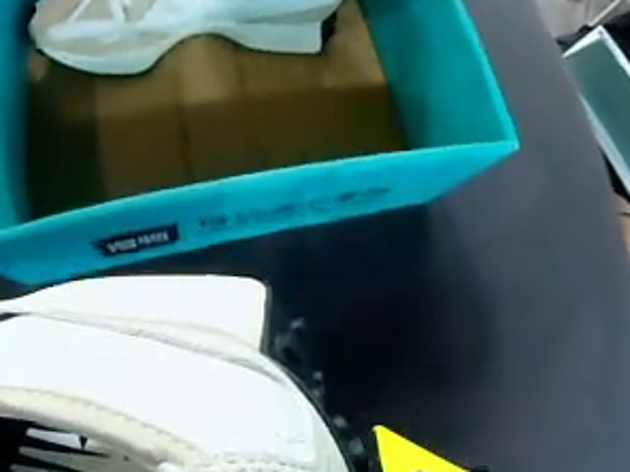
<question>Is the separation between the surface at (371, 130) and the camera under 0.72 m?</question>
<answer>Yes.</answer>
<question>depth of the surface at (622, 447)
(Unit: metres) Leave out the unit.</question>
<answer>0.43</answer>
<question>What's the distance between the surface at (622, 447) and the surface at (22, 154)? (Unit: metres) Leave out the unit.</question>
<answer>0.74</answer>
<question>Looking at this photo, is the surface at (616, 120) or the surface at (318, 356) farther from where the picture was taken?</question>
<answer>surface at (616, 120)</answer>
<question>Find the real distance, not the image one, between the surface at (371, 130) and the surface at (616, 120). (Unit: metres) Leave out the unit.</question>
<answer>0.64</answer>
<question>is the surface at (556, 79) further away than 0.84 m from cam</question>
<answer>No.</answer>
